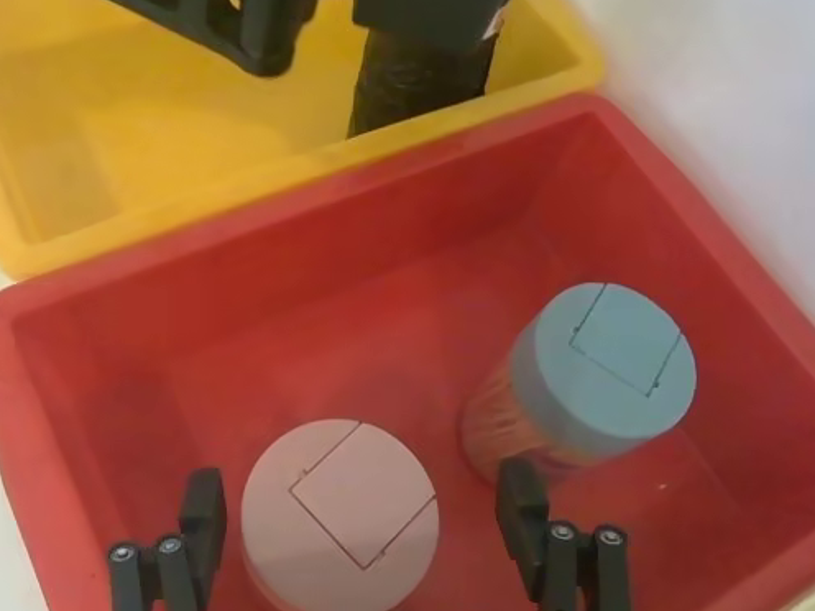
- gripper aperture needed for the grey-blue lid, in inches? Leave out the unit.
= 2.0
- Along the viewing direction, how far away is the grey-blue lid, in inches? Leave out the unit.
= 7.2
